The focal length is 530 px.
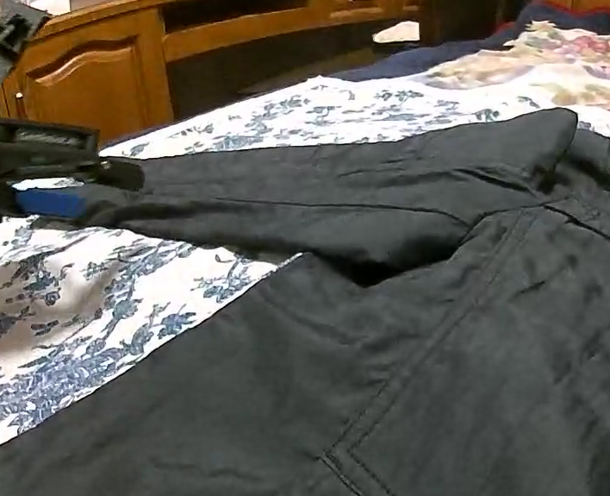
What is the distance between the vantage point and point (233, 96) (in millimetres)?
1500

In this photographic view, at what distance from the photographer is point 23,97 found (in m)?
1.016

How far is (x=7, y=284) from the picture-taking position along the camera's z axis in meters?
0.294

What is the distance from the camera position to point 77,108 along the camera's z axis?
1.118 m

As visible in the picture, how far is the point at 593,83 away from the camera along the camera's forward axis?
63.6 cm

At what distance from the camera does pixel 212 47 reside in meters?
1.375

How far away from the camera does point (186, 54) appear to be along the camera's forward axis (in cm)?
132.5

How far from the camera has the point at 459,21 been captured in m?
1.329
